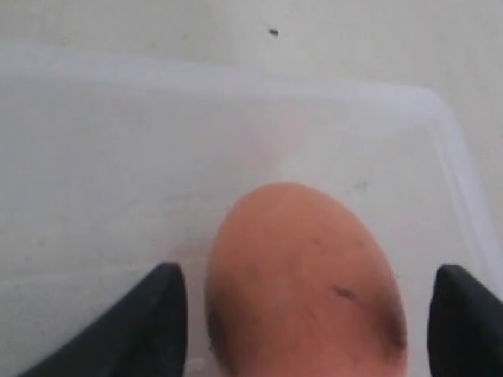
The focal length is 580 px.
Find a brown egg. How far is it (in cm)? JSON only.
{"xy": [306, 316], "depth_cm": 10.6}
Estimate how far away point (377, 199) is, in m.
0.20
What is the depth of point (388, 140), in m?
0.22
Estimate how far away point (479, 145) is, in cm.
24.7
